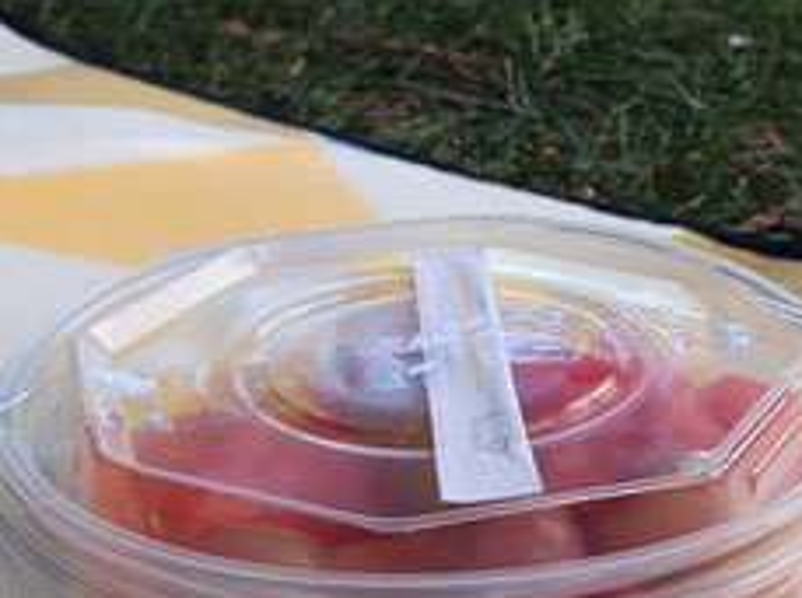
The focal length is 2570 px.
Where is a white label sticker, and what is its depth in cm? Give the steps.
Position in the image: (471, 382)
Edge pixels: (446, 253), (492, 501)
Size in the image = sqrt((492 - 446)^2 + (501 - 253)^2) = 252 px
Actual size: about 4.7 cm
Depth = focal length * actual size / size in the image = 2570 * 4.7 / 252 = 47.9 cm
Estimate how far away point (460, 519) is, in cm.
43.9
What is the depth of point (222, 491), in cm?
44.4
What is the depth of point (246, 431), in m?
0.465
